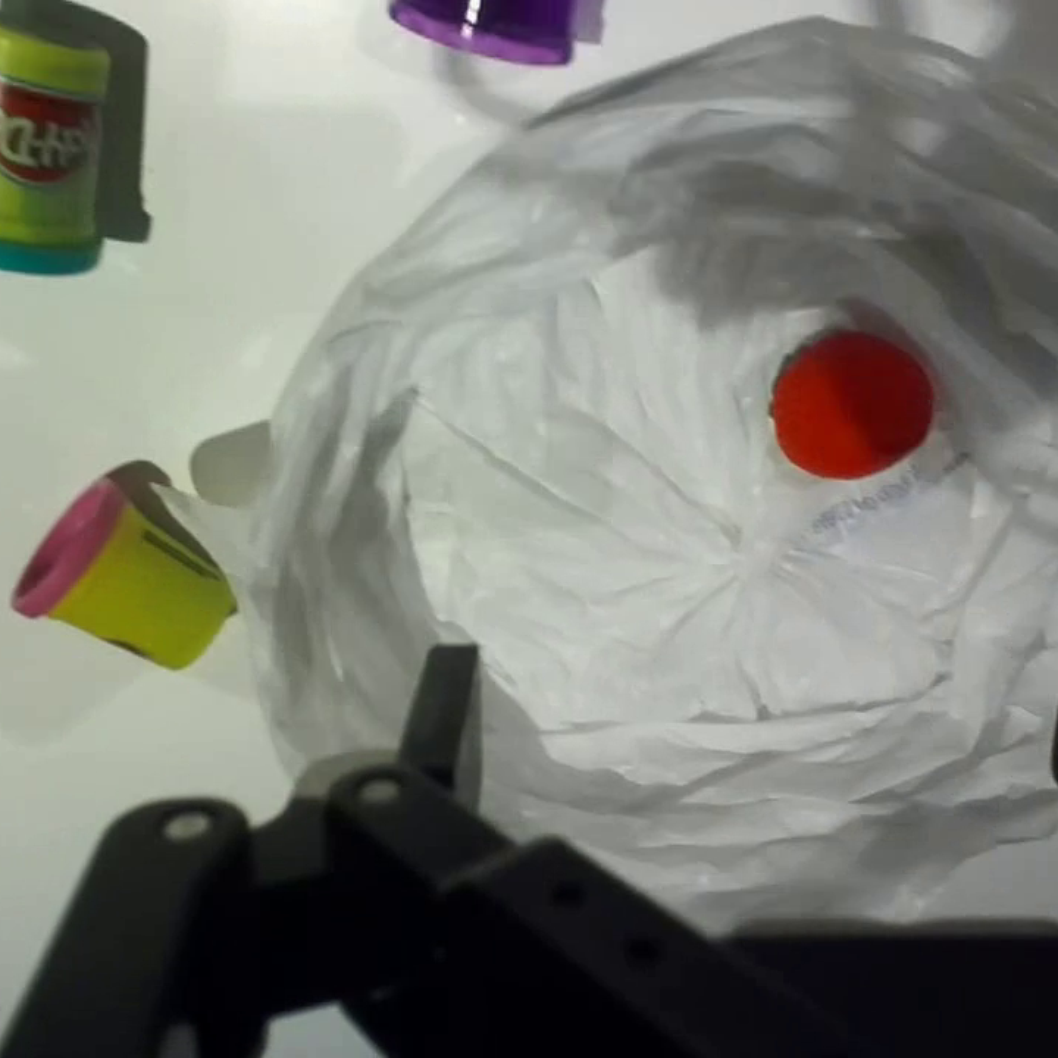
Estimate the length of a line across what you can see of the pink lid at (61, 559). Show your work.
Actual size ~ 4.8 cm
Edges: (22, 613), (116, 485)
Apparent size = sqrt((116 - 22)**2 + (613 - 485)**2) = 159 px
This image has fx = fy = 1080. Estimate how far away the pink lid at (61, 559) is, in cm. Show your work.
Distance = focal length * actual size / apparent size = 1080 * 4.8 / 159 = 32.6 cm
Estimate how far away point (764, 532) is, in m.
0.354
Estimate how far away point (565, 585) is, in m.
0.371
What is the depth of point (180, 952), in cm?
9.0
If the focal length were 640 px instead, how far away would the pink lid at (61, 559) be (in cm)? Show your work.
Distance = focal length * actual size / apparent size = 640 * 4.8 / 159 = 19.3 cm
